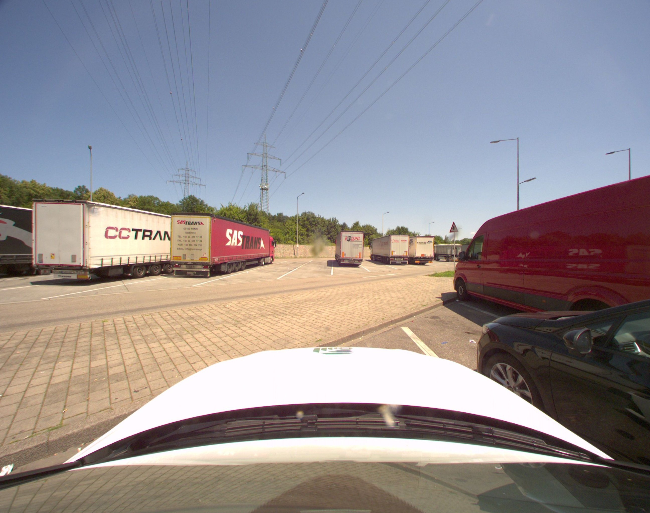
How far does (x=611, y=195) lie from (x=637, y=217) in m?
0.50

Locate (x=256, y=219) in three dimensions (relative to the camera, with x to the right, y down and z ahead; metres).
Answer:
(-13.78, -6.65, 46.08)

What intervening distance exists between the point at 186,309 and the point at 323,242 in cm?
5210

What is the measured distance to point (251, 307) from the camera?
644 cm

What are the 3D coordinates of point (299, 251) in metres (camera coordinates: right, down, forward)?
(-6.06, -0.67, 49.61)

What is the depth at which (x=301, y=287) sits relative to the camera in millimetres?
10933

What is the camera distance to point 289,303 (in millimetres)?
6921

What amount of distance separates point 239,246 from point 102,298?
10.9m

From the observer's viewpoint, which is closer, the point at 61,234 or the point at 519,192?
the point at 61,234

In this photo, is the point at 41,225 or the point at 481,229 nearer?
the point at 481,229

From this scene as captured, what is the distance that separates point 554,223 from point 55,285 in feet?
62.3

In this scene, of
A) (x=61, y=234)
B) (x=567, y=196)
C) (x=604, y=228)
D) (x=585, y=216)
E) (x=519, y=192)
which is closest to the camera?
(x=604, y=228)

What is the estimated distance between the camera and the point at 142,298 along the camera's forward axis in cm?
873

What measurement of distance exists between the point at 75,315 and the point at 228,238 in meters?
11.6

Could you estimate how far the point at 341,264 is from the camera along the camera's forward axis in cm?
2914

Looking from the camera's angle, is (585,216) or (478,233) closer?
(585,216)

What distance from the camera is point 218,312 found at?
19.2ft

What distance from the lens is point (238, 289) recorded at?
1088cm

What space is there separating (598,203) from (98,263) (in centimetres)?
1764

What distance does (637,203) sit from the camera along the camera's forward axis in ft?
10.4

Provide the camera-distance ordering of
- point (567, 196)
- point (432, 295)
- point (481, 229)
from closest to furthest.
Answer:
point (567, 196) → point (481, 229) → point (432, 295)

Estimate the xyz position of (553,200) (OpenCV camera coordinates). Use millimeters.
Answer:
(4180, -1016, 4549)

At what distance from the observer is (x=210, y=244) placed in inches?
588
